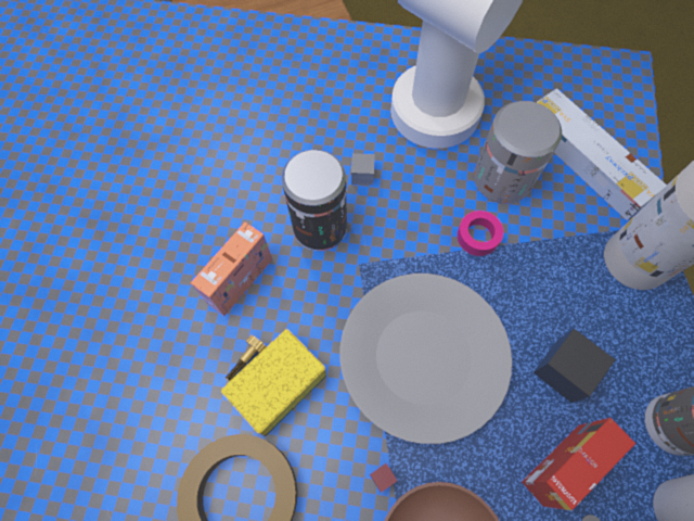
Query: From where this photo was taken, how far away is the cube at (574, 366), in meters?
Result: Roughly 0.526 metres from the viewpoint.
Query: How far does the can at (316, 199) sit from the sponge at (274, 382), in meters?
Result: Around 0.190 metres.
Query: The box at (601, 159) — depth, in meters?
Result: I'd estimate 0.636 metres.
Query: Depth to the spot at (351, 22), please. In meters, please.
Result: Roughly 0.774 metres.
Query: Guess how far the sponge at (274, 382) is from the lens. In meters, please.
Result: Roughly 0.532 metres.
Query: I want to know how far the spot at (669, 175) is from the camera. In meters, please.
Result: Estimated at 1.743 metres.
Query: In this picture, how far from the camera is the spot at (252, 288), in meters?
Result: It's 0.615 metres away.
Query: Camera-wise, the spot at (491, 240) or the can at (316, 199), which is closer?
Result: Looks like the can at (316, 199).
